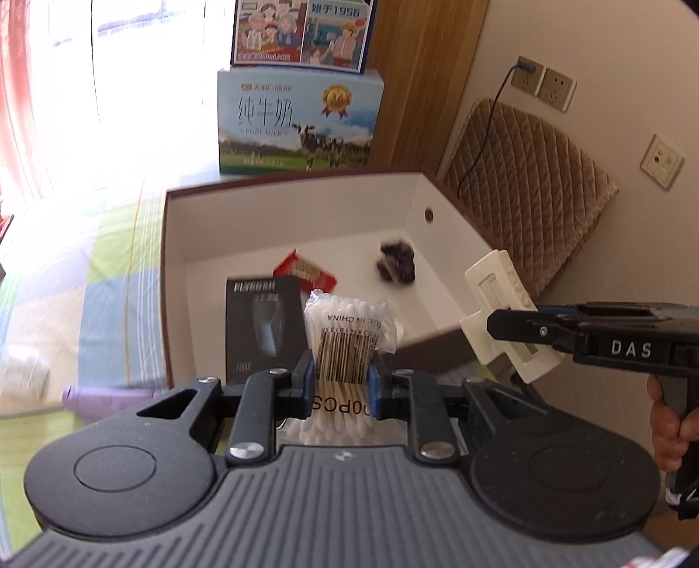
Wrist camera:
3D dist the red packet @ (306, 271) to the black product carton @ (258, 323): 105 mm
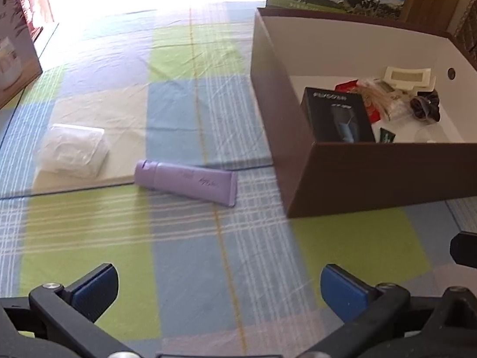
3D dist the black shaver box @ (337, 120) to the brown box @ (379, 177): 104 mm
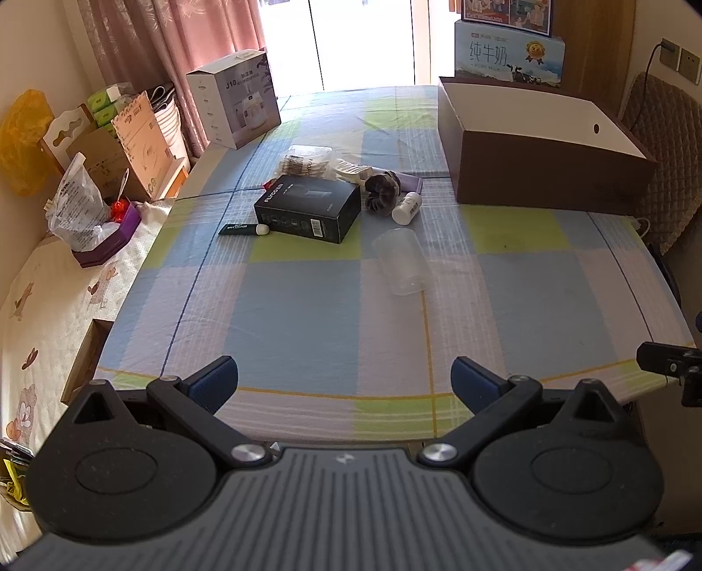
3D dist the checked tablecloth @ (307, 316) to the dark scrunchie @ (382, 193): 197 mm
